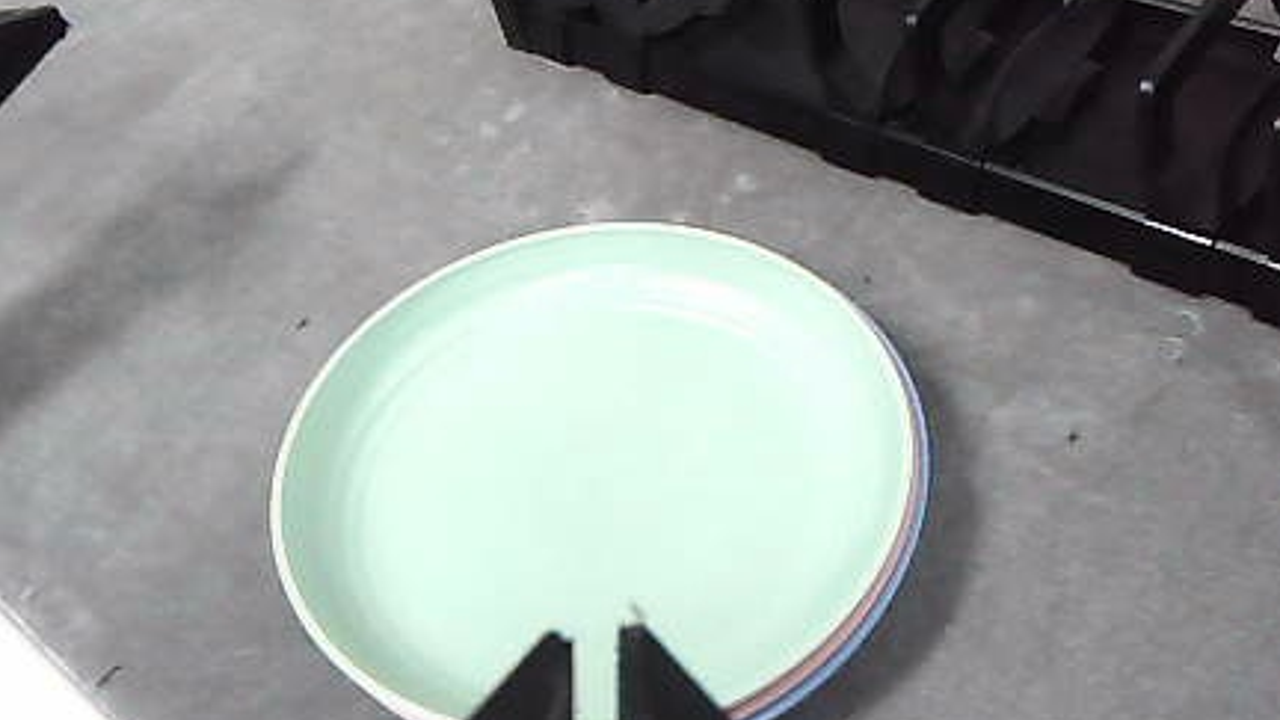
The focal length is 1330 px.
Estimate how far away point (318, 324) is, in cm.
54.3
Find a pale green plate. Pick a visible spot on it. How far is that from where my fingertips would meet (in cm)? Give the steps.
Where the fingertips would meet: at (600, 675), depth ≈ 12.3 cm
Pale green plate: at (597, 431), depth ≈ 45.9 cm
Forward = object depth − fingertip depth = 45.9 − 12.3 = 33.6 cm
Right of the fingertips ≈ 0.2 cm
Down from the fingertips ≈ -0.3 cm
Straight-line distance = √(forward² + right² + down²) = √(33.6² + 0.2² + (-0.3)²) = 33.6 cm
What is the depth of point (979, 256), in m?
0.47
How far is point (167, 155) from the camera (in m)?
0.65
